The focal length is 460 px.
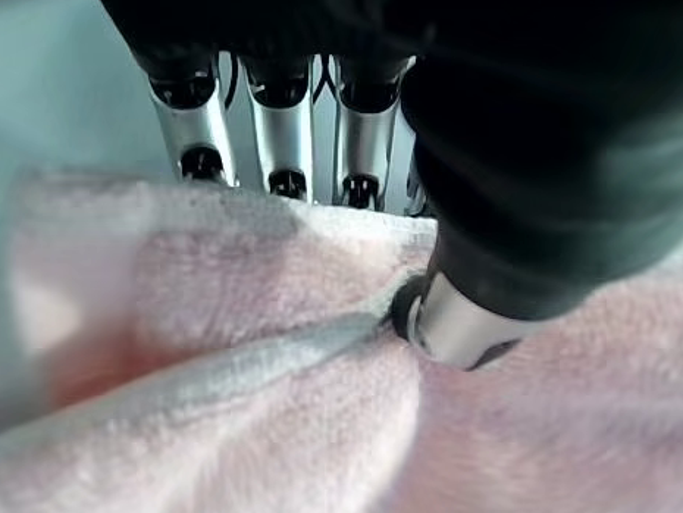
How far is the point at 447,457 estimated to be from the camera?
107mm

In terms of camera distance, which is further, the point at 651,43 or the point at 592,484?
the point at 592,484

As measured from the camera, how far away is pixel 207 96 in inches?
4.67

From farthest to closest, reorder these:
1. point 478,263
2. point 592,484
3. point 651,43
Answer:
point 592,484
point 478,263
point 651,43

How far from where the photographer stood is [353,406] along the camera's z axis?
0.104 meters

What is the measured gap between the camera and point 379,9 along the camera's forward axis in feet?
0.203

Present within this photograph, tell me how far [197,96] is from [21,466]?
10.0 centimetres

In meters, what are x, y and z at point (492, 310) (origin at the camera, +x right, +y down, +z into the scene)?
(0.027, 0.010, 0.083)

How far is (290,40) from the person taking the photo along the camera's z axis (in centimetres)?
7.9

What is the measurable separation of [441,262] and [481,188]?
0.082 ft

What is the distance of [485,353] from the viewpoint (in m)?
0.097

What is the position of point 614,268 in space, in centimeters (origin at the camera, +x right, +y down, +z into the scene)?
(3.7, 0.2, 6.3)

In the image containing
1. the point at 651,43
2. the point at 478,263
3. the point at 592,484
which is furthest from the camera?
the point at 592,484

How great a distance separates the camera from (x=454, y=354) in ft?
0.318

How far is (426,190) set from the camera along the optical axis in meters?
0.071

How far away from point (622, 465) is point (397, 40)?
0.367ft

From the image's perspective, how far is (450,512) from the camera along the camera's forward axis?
10.6 centimetres

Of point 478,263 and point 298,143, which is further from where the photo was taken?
point 298,143

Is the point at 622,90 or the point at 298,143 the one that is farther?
the point at 298,143

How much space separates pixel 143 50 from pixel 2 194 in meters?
0.102

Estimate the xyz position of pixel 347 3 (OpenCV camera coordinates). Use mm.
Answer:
(1, -35, 65)

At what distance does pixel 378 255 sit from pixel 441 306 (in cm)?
2.5
